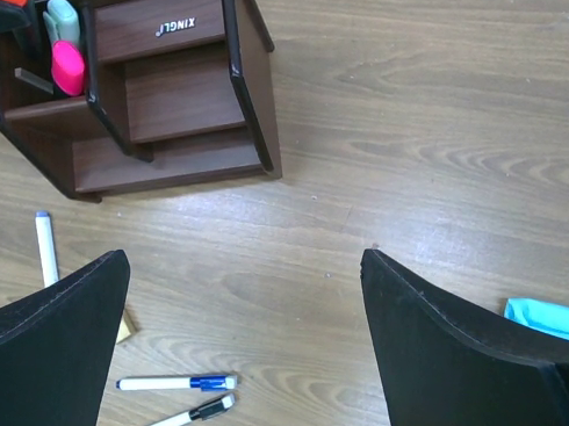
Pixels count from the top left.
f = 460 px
Width of the pink-ended highlighter at 67,67 please. A rough figure will do.
=> Around 0.02 meters across.
Please, the length of the pink-ended highlighter at 67,67? A rough figure will do.
=> Probably 0.04 meters.
What's the camera depth reading for the pink-ended highlighter at 67,67? A rough figure will do.
=> I'd say 0.29 meters.
